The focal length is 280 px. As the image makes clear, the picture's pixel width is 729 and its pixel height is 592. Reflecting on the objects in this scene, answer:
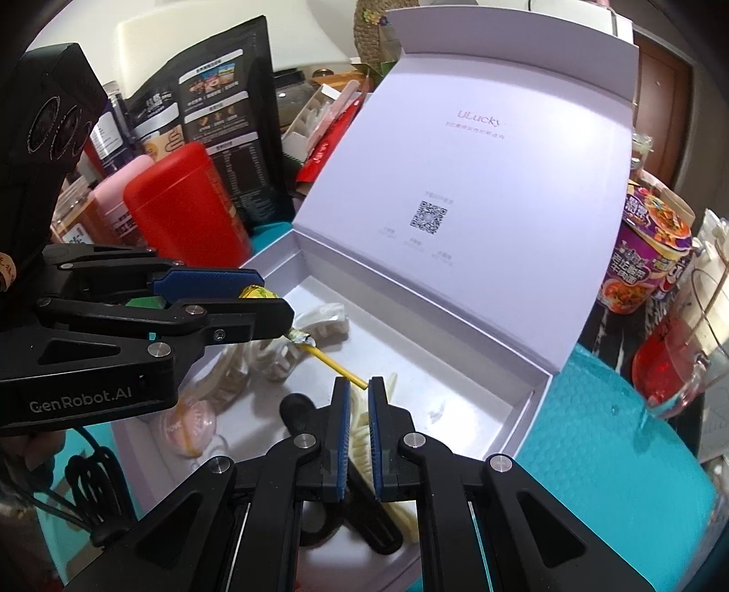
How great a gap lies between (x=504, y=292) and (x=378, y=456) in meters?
0.111

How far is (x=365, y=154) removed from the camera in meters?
0.198

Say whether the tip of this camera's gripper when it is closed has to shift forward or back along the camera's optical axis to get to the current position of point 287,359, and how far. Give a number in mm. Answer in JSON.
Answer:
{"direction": "forward", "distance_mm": 64}

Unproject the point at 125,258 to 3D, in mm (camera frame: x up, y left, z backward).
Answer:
(27, 121, -107)

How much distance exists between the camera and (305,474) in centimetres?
6.8

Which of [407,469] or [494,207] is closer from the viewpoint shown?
[407,469]

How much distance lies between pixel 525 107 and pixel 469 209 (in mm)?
101

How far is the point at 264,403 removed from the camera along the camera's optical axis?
7.67 inches

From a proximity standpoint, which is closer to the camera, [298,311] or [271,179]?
[298,311]

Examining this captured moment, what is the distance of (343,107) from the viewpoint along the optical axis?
249 mm

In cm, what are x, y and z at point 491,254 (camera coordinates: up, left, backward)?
(3.2, -7.5, -14.4)

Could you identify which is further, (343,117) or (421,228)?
(343,117)

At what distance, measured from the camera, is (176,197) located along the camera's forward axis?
7.81 inches

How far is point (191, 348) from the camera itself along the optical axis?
8.0 centimetres

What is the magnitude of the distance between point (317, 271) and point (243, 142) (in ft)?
0.551

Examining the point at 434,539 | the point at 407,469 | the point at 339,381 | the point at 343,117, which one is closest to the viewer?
the point at 434,539

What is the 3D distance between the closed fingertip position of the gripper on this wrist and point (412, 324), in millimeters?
79

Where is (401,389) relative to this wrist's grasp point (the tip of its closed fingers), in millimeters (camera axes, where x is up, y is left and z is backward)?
(-18, -28, -59)

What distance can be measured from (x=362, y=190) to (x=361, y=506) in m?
0.208

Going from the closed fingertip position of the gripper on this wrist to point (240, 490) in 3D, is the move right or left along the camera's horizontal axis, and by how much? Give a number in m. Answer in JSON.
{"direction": "left", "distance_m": 0.033}

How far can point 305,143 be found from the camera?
26.1 centimetres

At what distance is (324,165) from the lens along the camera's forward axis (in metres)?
0.220

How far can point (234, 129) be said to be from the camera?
0.761 feet

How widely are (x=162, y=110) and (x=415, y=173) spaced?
315mm

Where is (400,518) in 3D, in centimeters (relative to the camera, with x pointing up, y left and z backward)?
(-11.7, -2.4, -12.6)

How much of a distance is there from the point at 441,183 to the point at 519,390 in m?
0.140

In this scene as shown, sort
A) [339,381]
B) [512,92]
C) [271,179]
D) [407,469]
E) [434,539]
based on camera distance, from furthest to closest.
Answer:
[271,179]
[512,92]
[339,381]
[407,469]
[434,539]
